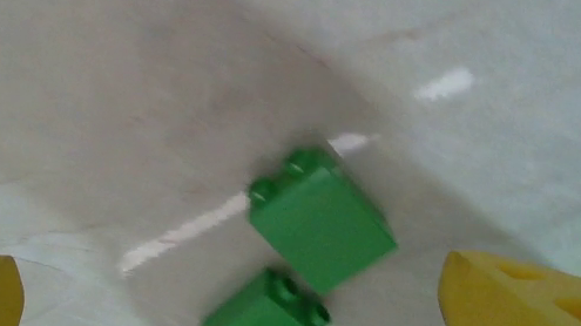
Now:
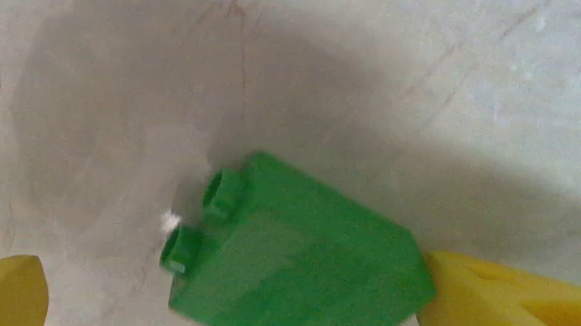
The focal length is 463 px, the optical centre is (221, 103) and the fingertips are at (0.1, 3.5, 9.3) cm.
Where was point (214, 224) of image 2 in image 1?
[290, 177]
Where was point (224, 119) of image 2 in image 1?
[302, 122]
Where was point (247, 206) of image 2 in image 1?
[311, 172]
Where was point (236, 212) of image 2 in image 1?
[305, 173]
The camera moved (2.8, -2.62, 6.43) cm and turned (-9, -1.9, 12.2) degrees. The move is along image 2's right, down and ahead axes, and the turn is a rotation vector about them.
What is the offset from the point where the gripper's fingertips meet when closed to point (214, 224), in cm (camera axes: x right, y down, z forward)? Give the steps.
Same point in image 1: (290, 177)
Lens distortion: small
Without the rotation = (290, 177) rotated by (9, 1.9, -12.2) degrees = (311, 87)
Disparity in y = 87 - 224 = -137 px
Pixels from centre = 87 - 103 = -16 px
Depth = (focal length × move down - pixels from centre × move ahead) / disparity = (463 × (-2.62) - (-16) × 6.43) / (-137) = (-1213.06 - (-102.88)) / (-137) = -1110.18 / (-137) = 8.1 cm
Right of the camera = (x - centre x) × depth / focal length = (214 - 221) × 8.1 / 463 = -0.1 cm
Down from the camera = (y - centre y) × depth / focal length = (224 - 103) × 8.1 / 463 = 2.1 cm
Offset = (right, down, depth) - fingertips = (-0.1, 2.1, 8.1) - (0.1, 3.5, 9.3) = (-0.2, -1.4, -1.2) cm
If I closed now, would that point be between the fingertips? maybe
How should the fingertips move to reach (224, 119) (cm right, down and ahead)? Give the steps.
Same point in image 1: (302, 122)
Lens distortion: small
Without the rotation = (302, 122) rotated by (9, 1.9, -12.2) degrees = (313, 30)
Disparity in x = 313 - 224 = 89 px
Pixels from centre = 313 - 221 = 92 px
Depth = (focal length × move right - pixels from centre × move ahead) / disparity = (463 × 2.8 - 92 × 6.43) / 89 = (1296.4 - 591.56) / 89 = 704.84 / 89 = 7.9 cm
Right of the camera = (x - centre x) × depth / focal length = (224 - 221) × 7.9 / 463 = 0.1 cm
Down from the camera = (y - centre y) × depth / focal length = (119 - 103) × 7.9 / 463 = 0.3 cm
Offset = (right, down, depth) - fingertips = (0.1, 0.3, 7.9) - (0.1, 3.5, 9.3) = (0.0, -3.2, -1.4) cm
If I closed now, would that point be between the fingertips? no
